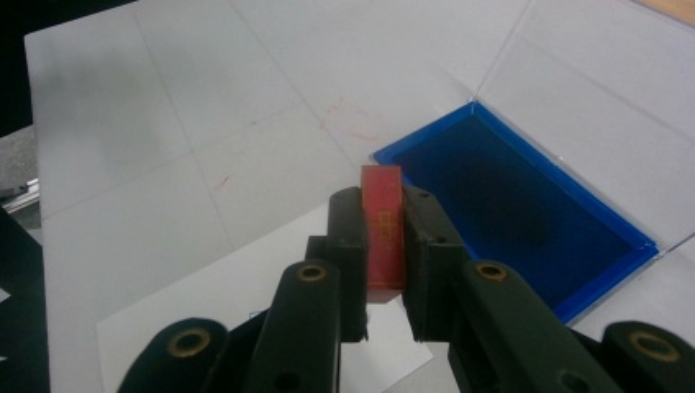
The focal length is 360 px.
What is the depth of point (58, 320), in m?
0.198
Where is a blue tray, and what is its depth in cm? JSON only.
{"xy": [535, 225], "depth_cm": 18.7}
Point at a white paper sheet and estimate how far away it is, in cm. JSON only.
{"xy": [228, 290], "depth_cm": 19.9}
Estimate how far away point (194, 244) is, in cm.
21.7
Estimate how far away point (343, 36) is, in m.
0.319
